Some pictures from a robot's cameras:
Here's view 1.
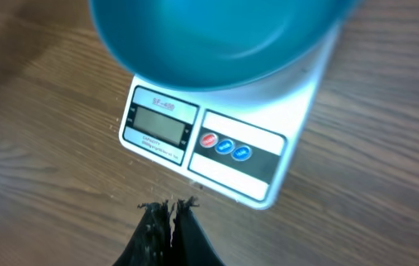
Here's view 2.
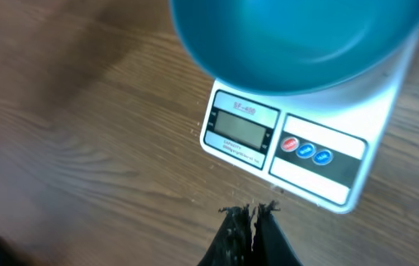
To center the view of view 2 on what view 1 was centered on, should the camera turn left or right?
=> right
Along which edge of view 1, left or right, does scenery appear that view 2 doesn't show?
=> right
